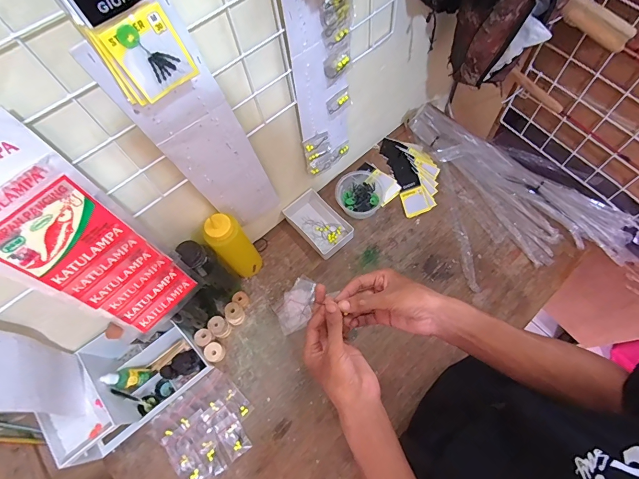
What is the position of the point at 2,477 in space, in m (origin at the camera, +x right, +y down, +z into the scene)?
(-0.465, 0.351, 0.563)

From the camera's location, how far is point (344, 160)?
76.7cm

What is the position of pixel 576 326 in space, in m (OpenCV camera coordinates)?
(0.795, 0.268, 1.063)

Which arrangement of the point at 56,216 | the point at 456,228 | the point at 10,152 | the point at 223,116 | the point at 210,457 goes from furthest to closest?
the point at 456,228
the point at 210,457
the point at 223,116
the point at 56,216
the point at 10,152

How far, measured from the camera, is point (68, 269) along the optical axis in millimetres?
414

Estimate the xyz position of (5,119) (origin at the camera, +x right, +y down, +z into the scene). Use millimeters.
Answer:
(-253, -97, 308)

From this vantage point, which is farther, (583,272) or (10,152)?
(583,272)

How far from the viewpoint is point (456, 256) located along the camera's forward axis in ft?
2.35

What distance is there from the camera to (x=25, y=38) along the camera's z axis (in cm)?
30.0

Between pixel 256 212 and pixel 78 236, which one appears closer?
pixel 78 236

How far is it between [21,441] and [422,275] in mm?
707

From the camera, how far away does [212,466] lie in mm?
614

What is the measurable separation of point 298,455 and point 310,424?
0.163 feet

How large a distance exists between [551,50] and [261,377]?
0.80 m

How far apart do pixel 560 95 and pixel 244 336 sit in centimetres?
77.5

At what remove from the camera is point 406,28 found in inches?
24.37

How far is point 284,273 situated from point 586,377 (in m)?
0.52

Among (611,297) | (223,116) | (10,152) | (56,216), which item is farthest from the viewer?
(611,297)

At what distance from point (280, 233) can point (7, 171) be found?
481 millimetres

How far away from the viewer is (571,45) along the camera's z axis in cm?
60.1

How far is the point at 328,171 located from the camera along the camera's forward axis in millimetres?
740

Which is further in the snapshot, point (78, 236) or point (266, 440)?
point (266, 440)

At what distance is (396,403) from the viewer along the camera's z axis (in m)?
0.63
